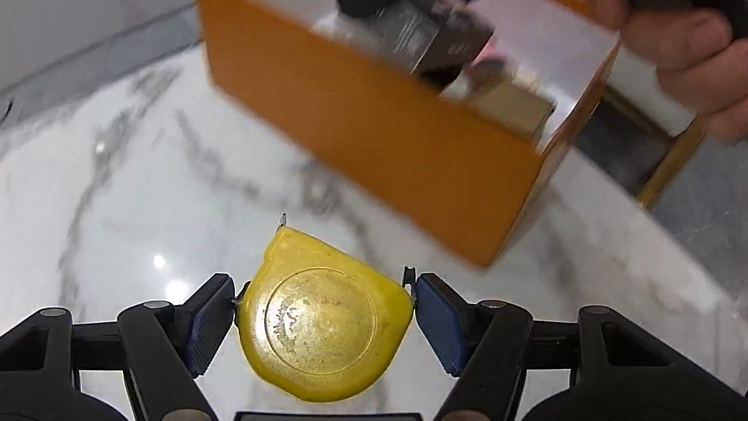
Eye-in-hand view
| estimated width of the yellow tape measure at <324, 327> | 4.9 centimetres |
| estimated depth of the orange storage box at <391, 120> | 28.6 centimetres |
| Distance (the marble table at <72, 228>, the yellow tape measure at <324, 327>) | 27.7 centimetres |
